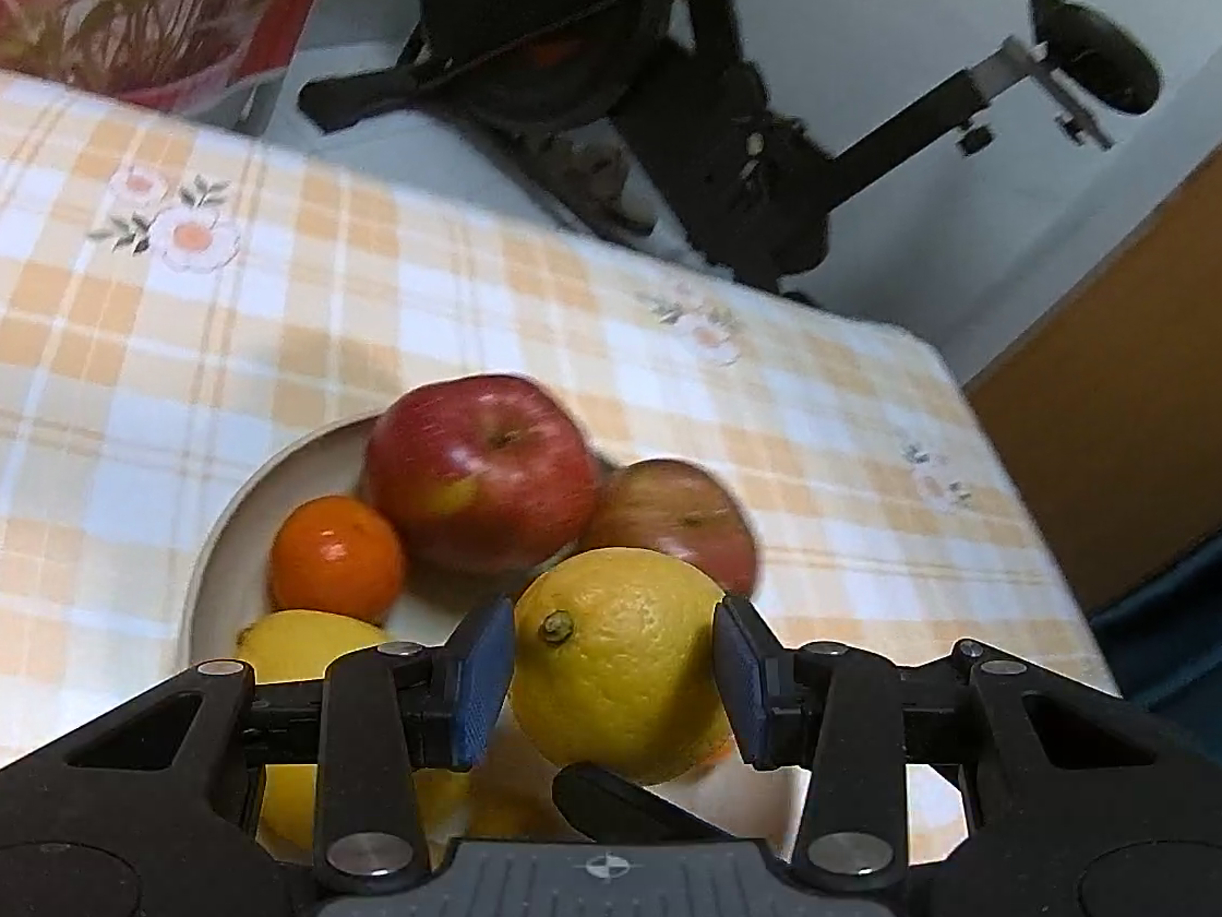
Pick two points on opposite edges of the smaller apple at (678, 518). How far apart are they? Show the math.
Actual size: about 5.4 cm
Opposite edges: (598, 498), (758, 539)
Size in the image = sqrt((758 - 598)^2 + (539 - 498)^2) = 165 px
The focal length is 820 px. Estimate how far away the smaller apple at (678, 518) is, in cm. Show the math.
Depth = focal length * actual size / size in the image = 820 * 5.4 / 165 = 26.8 cm
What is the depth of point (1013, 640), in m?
0.42
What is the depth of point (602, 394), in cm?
36.7
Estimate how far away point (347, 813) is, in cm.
6.5
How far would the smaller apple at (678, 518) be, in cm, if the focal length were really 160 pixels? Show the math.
Depth = focal length * actual size / size in the image = 160 * 5.4 / 165 = 5.2 cm
